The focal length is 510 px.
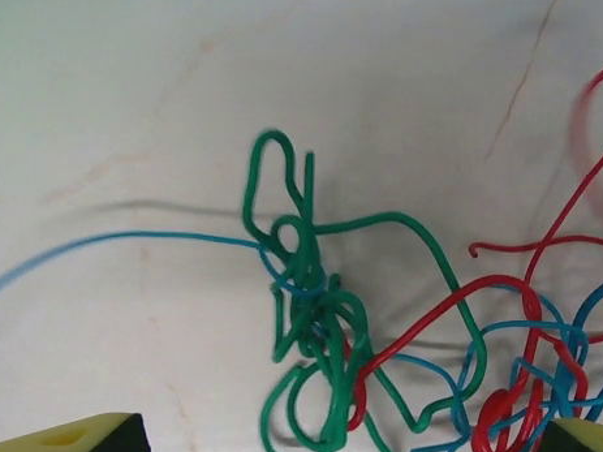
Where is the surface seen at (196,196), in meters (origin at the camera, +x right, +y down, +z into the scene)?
(-0.036, -0.010, 0.180)

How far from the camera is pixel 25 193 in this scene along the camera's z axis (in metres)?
0.193

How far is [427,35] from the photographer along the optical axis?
166 millimetres

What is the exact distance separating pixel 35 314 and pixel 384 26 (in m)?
0.160

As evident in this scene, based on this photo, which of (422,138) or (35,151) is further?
(35,151)

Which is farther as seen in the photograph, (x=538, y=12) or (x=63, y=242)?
(x=63, y=242)

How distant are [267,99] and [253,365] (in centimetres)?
9.0

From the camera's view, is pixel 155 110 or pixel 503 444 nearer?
pixel 503 444

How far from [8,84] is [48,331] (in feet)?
0.300

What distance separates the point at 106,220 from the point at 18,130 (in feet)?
0.155

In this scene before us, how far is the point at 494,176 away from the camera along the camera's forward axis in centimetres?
16.1

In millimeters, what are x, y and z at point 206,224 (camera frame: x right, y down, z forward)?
(-32, 0, 180)

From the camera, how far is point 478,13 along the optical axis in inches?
6.43

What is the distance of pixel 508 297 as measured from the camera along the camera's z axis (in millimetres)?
159

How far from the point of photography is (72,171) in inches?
7.48

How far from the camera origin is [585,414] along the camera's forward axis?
0.153m

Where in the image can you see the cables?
[311,315]

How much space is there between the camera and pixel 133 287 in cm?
18.4
